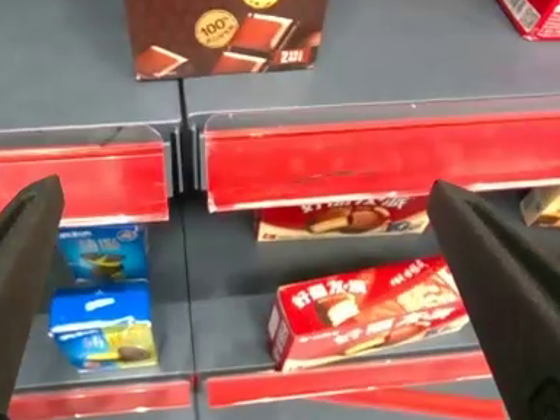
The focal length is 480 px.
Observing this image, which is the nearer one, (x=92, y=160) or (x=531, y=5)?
(x=92, y=160)

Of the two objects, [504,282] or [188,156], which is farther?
[188,156]

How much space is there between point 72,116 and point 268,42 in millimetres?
100

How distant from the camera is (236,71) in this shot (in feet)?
0.78

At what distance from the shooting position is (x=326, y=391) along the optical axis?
1.979ft

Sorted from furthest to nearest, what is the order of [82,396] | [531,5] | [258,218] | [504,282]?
1. [258,218]
2. [82,396]
3. [531,5]
4. [504,282]

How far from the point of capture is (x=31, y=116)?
0.21 metres

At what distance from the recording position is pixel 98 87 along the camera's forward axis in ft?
0.73

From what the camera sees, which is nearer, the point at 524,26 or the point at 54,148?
the point at 54,148

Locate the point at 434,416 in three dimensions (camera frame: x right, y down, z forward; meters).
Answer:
(0.189, 0.258, 0.623)

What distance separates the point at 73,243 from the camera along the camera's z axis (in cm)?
49.6

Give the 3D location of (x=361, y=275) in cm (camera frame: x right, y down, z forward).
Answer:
(8.5, 7.0, 52.8)

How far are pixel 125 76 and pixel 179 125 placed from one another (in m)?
0.04

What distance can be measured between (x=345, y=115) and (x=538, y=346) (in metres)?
0.17

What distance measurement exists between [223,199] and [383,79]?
0.10 meters

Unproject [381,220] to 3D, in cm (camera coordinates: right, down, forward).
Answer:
(13.4, 1.4, 66.8)

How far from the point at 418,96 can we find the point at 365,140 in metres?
0.03

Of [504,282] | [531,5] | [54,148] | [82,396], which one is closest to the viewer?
[504,282]

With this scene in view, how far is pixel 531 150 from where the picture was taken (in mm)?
262

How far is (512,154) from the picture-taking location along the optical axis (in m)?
0.26

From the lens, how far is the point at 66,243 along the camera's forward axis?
496 mm

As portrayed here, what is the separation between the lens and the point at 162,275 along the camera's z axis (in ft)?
1.99
